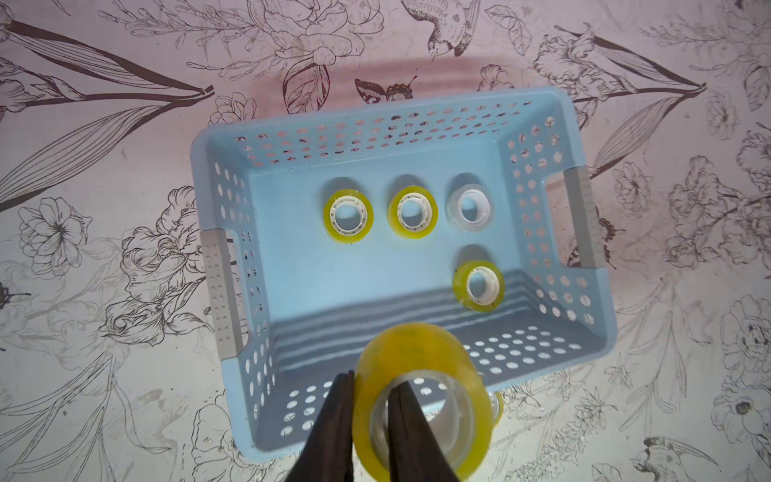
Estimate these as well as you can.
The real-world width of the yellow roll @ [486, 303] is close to 5.2cm.
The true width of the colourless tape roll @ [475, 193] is 4.8cm.
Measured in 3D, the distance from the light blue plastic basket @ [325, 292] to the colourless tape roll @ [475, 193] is 17.8cm.
